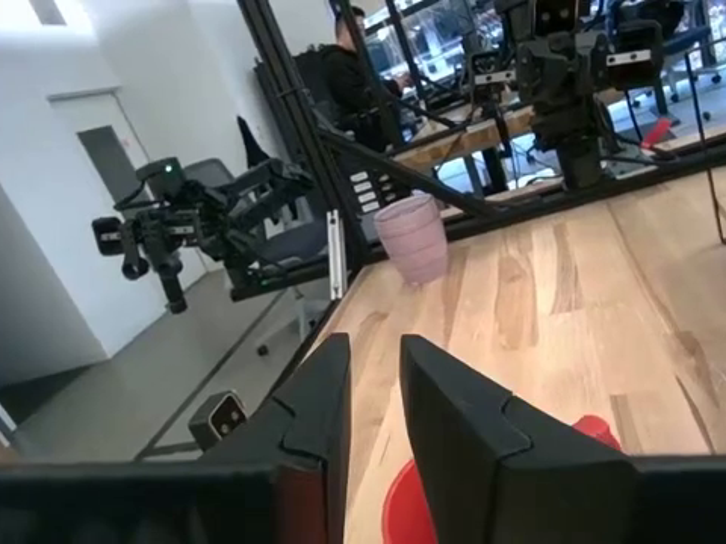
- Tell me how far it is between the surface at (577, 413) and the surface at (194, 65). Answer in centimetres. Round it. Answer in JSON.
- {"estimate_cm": 438}
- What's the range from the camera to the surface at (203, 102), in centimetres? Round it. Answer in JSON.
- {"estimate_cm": 412}
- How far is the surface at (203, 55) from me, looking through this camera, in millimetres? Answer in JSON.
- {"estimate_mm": 3976}
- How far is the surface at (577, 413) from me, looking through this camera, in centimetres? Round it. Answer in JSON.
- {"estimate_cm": 36}
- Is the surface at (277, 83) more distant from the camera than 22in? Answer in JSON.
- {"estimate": true}
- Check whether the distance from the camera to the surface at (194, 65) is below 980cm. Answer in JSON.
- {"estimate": true}
